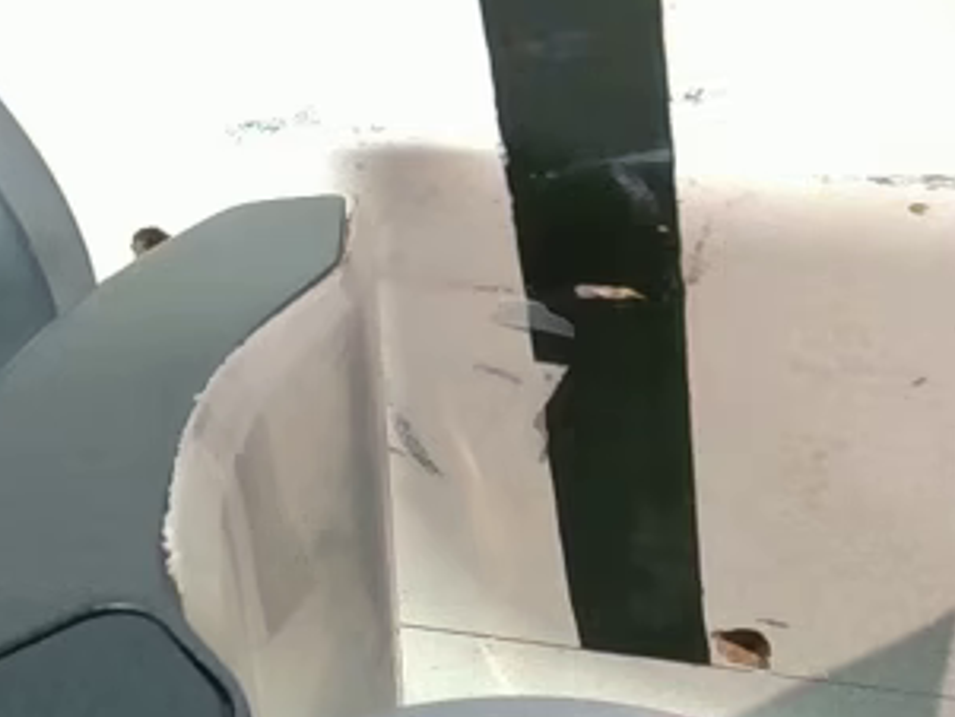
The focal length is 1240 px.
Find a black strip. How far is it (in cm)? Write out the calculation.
Pixel: (582, 106)
Opposite edges: (498, 119), (669, 104)
Size in the image = sqrt((669 - 498)**2 + (119 - 104)**2) = 172 px
Actual size ~ 2.0 cm
Depth = focal length * actual size / size in the image = 1240 * 2.0 / 172 = 14.4 cm
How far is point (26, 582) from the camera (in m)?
0.077
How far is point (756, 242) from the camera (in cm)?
14.7
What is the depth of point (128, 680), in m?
0.070
